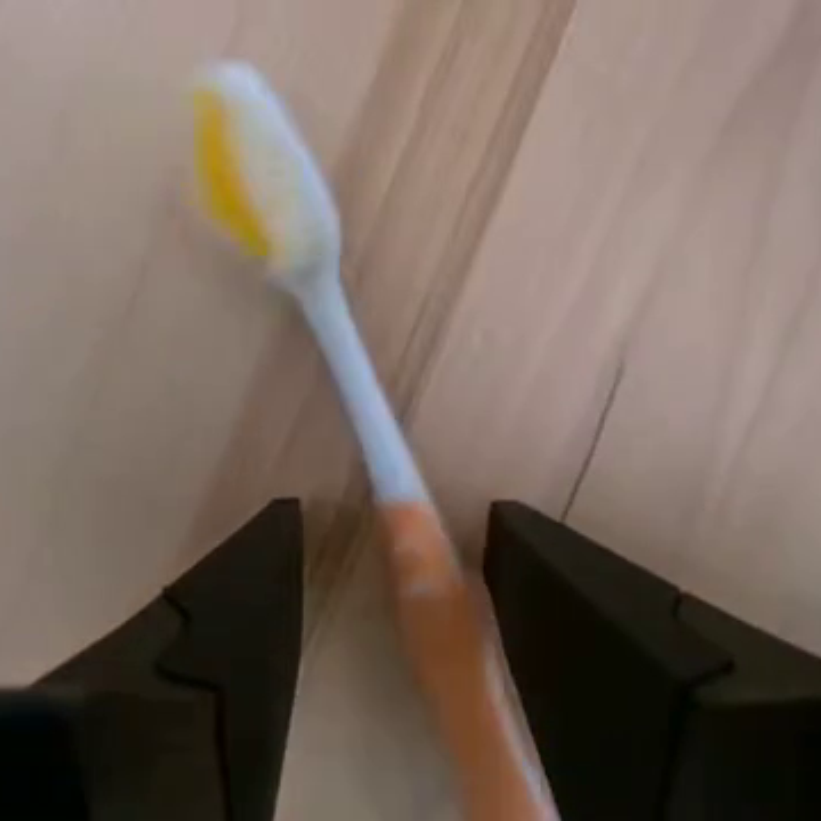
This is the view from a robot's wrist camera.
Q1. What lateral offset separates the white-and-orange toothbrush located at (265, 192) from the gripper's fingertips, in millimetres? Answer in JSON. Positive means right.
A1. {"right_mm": -20}

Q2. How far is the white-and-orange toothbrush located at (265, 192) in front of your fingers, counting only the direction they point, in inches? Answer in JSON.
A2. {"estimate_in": 0.2}

